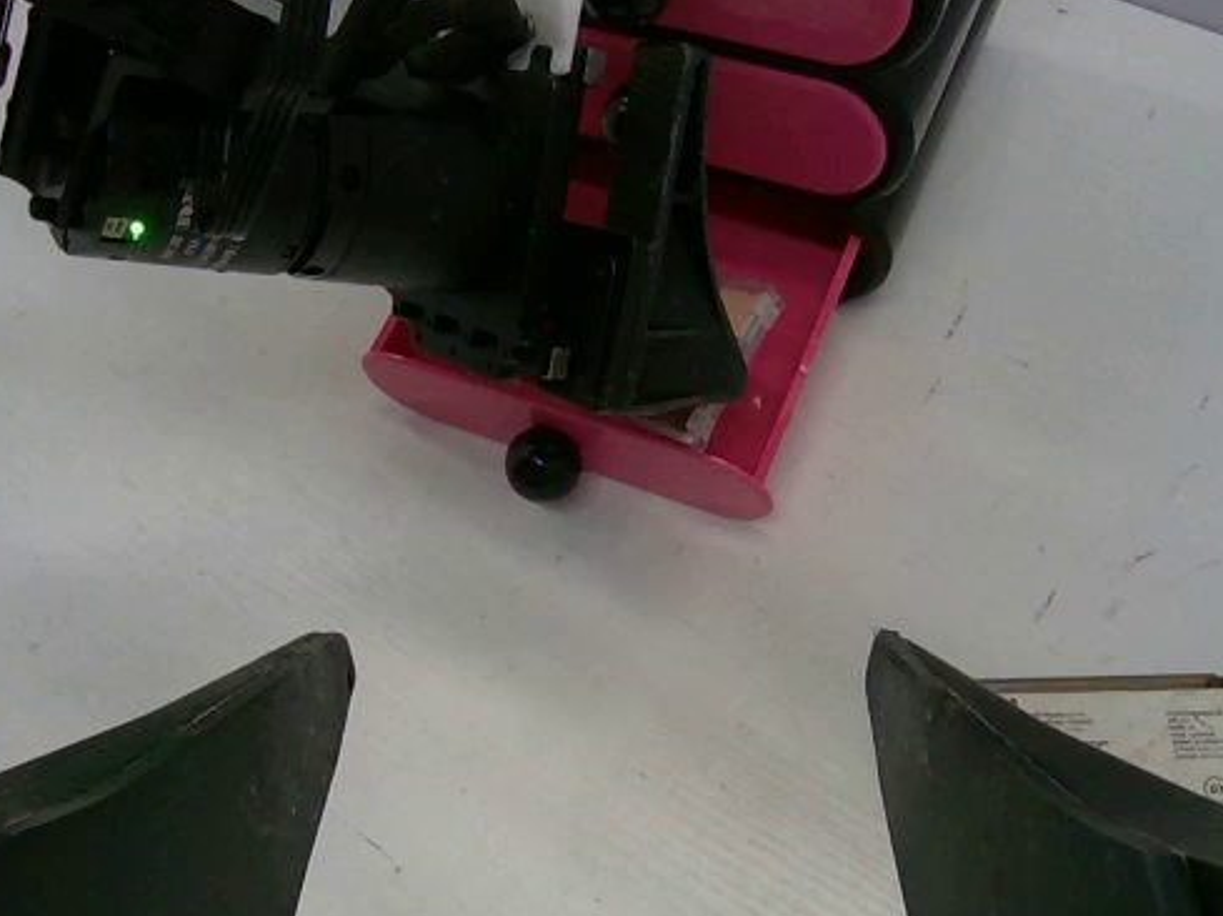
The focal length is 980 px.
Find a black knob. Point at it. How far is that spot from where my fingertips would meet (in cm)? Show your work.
Where the fingertips would meet: at (606, 660), depth ≈ 14.9 cm
Black knob: at (543, 459), depth ≈ 37.5 cm
Ahead = object depth - fingertip depth = 37.5 - 14.9 = 22.6 cm
Right of the fingertips ≈ -3.4 cm
Down from the fingertips ≈ -5.1 cm
Straight-line distance = √(ahead² + right² + down²) = √(22.6² + (-3.4)² + (-5.1)²) = 23.4 cm
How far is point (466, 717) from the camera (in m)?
0.37
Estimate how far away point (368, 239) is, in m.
0.24
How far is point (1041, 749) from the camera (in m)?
0.10
